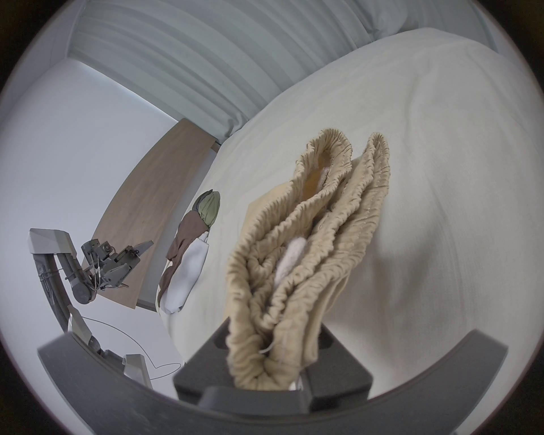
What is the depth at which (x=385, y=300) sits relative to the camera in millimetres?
101

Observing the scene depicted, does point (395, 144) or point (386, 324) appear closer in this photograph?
point (386, 324)

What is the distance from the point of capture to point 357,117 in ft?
0.739

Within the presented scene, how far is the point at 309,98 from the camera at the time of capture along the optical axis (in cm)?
44.6

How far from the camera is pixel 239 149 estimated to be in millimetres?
723

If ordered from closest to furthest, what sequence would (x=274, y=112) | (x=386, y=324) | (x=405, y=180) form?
(x=386, y=324) < (x=405, y=180) < (x=274, y=112)

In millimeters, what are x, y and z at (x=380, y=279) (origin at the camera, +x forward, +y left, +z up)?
(113, -103, -57)

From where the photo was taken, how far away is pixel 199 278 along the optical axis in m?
0.375

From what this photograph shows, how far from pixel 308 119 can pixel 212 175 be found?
2.291ft

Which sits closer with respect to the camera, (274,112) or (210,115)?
(274,112)

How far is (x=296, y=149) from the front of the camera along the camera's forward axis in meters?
0.321

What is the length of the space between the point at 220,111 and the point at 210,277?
4.223 ft

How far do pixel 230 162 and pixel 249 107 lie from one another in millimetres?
695

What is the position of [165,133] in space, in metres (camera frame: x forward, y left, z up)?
(0.999, 0.924, 0.739)

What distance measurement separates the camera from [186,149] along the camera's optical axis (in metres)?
1.057

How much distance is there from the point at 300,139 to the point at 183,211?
94.7 centimetres

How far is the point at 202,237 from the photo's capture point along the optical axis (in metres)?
0.455

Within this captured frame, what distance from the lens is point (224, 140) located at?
1.267 meters

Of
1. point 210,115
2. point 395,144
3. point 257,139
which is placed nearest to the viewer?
point 395,144

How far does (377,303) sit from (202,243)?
0.451 m

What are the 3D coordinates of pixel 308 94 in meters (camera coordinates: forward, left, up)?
(0.484, -0.151, 0.507)

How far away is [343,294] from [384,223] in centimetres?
8.5

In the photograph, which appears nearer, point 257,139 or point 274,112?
point 257,139
